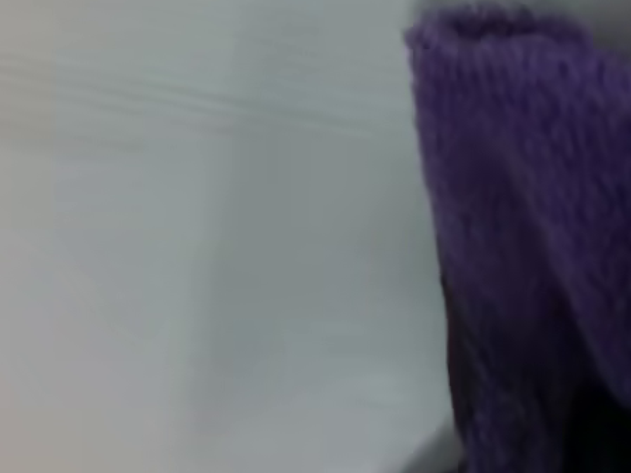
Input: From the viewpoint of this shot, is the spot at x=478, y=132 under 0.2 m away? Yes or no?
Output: yes
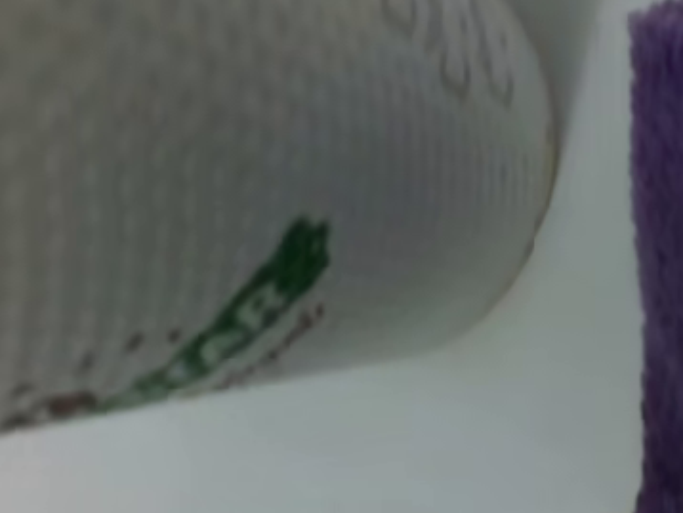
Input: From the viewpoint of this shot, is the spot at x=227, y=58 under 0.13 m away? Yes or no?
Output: yes
